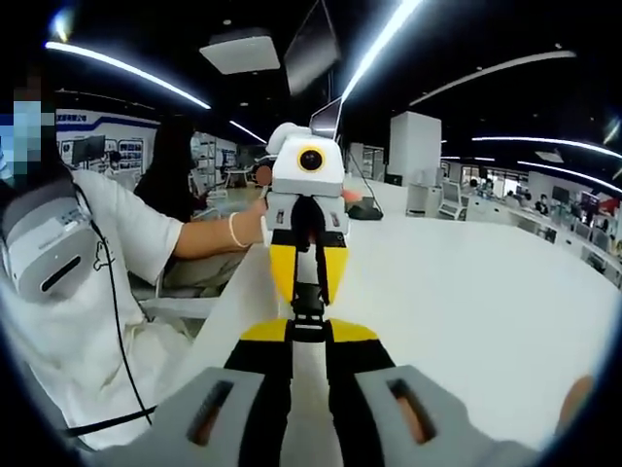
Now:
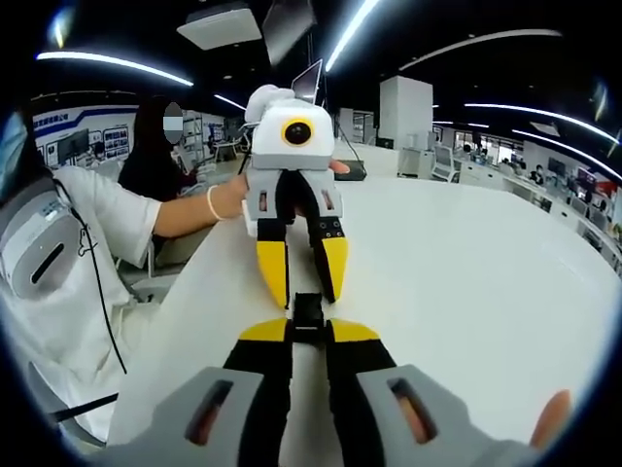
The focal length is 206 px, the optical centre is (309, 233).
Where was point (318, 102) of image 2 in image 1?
[334, 139]
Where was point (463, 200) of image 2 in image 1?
[472, 239]
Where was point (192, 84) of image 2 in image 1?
[210, 107]
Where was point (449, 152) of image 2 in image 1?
[457, 188]
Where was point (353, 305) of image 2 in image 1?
[385, 339]
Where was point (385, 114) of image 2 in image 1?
[394, 150]
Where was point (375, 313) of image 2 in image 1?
[404, 346]
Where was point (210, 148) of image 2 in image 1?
[222, 173]
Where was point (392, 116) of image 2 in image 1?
[401, 152]
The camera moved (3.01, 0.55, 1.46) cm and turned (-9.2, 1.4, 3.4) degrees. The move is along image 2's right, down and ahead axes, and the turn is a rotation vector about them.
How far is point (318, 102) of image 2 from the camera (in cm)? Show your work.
In image 1: (334, 139)
Lens distortion: too large to triangulate
Depth: about 64.8 cm
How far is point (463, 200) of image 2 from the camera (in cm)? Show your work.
In image 1: (472, 239)
Lens distortion: too large to triangulate
Depth: about 38.5 cm
